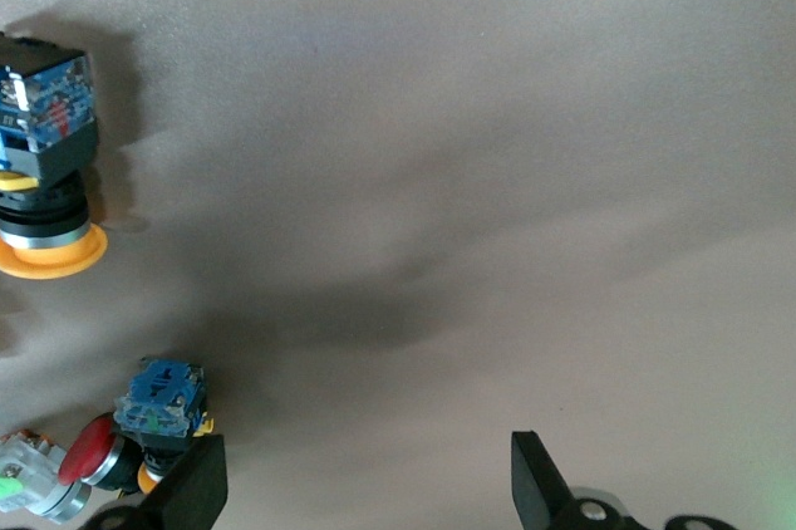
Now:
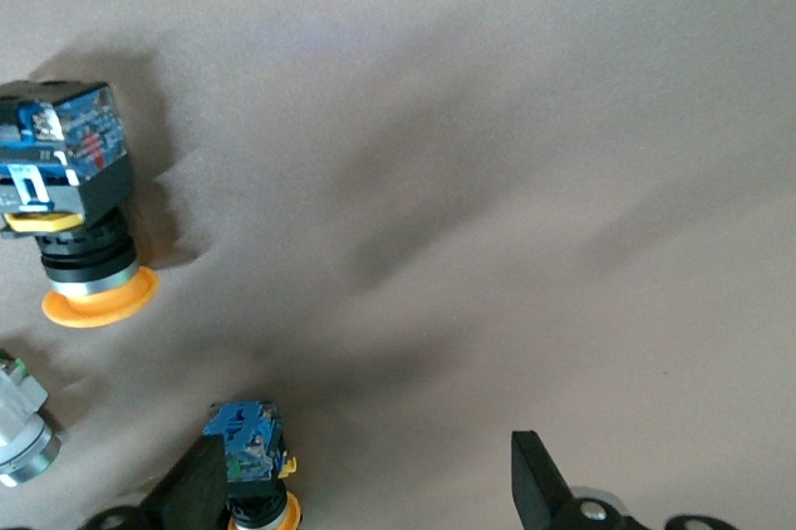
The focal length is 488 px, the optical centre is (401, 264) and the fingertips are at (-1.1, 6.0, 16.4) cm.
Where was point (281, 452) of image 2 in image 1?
[200, 413]
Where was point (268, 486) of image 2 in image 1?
[181, 442]
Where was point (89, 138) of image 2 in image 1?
[56, 107]
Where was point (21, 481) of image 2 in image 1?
out of view
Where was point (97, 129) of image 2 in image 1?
[66, 98]
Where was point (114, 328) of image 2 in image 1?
[56, 282]
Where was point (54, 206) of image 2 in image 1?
[11, 166]
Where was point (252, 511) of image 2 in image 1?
[163, 461]
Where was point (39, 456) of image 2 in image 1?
out of view
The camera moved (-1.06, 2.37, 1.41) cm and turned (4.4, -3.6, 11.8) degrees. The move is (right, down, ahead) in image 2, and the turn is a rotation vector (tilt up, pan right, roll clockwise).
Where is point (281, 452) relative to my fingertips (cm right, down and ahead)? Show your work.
In image 1: (200, 413)
Lens distortion: small
Corrected for the turn = (200, 413) rotated by (-4.4, 3.6, -11.8) degrees = (268, 487)
Shift in y = 487 - 452 = 35 px
Pixels from centre = 487 - 264 = 223 px
Depth = (focal length · move down - pixels from centre · move ahead) / shift = (488 · 2.37 - 223 · 1.41) / 35 = (1156.56 - 314.43) / 35 = 842.13 / 35 = 24.1 cm
Right of the camera = (x - centre x) · depth / focal length = (281 - 401) · 24.1 / 488 = -5.9 cm
Down from the camera = (y - centre y) · depth / focal length = (452 - 264) · 24.1 / 488 = 9.3 cm
Offset = (right, down, depth) - fingertips = (-5.9, 9.3, 24.1) - (-1.1, 6.0, 16.4) = (-4.8, 3.3, 7.7) cm
Would closing now pinch that exact spot? no
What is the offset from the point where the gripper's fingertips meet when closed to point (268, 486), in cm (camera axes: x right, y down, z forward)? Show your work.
In image 1: (181, 442)
Lens distortion: small
Corrected for the turn = (181, 442) rotated by (-4.4, 3.6, -11.8) degrees = (255, 520)
Shift in y = 520 - 486 = 34 px
Pixels from centre = 520 - 264 = 256 px
Depth = (focal length · move down - pixels from centre · move ahead) / shift = (488 · 2.37 - 256 · 1.41) / 34 = (1156.56 - 360.96) / 34 = 795.6 / 34 = 23.4 cm
Right of the camera = (x - centre x) · depth / focal length = (268 - 401) · 23.4 / 488 = -6.4 cm
Down from the camera = (y - centre y) · depth / focal length = (486 - 264) · 23.4 / 488 = 10.6 cm
Offset = (right, down, depth) - fingertips = (-6.4, 10.6, 23.4) - (-1.1, 6.0, 16.4) = (-5.3, 4.6, 7.0) cm
Would closing now pinch that exact spot? no
